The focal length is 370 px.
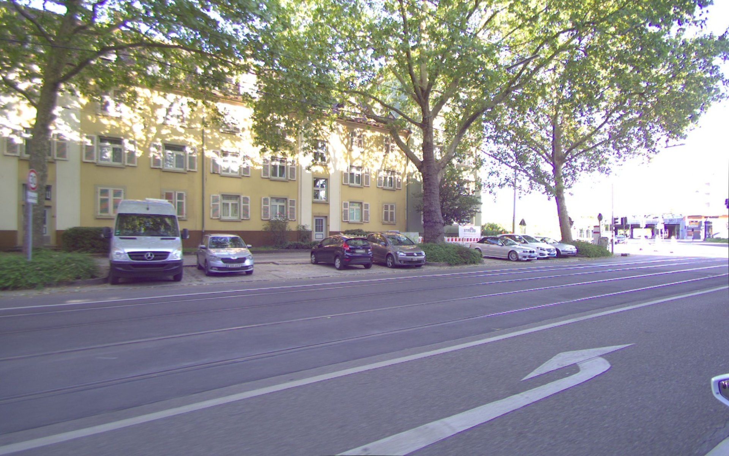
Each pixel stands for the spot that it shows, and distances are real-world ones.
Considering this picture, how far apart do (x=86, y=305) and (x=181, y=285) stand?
3496 millimetres

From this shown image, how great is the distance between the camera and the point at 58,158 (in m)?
20.7

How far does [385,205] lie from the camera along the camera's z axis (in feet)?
109

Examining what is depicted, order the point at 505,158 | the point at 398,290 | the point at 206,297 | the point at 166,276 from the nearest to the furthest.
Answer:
the point at 206,297 → the point at 398,290 → the point at 166,276 → the point at 505,158

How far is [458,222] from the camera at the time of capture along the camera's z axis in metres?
33.4

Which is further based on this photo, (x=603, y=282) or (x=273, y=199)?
(x=273, y=199)

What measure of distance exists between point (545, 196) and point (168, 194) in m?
25.1

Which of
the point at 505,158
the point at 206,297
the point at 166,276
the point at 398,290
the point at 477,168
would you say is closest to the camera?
the point at 206,297

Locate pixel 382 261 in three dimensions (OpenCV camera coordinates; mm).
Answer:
(794, 1542, 19569)

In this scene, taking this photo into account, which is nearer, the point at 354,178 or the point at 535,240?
the point at 535,240

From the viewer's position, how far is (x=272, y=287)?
395 inches

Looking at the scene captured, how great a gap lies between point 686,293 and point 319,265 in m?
13.1

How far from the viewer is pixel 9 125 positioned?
64.2 feet

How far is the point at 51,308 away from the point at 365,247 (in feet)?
35.6

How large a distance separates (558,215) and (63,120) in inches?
1308

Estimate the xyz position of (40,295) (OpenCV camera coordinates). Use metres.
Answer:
(-7.91, 1.51, 9.05)

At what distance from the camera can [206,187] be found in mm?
25045

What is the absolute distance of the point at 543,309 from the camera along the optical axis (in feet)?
23.7

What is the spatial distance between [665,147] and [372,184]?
2403 cm

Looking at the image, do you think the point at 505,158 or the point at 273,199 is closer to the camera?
the point at 273,199

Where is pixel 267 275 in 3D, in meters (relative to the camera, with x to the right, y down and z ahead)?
(-3.67, 1.57, 13.70)

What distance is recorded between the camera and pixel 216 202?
25365 millimetres

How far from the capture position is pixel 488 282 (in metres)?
11.0
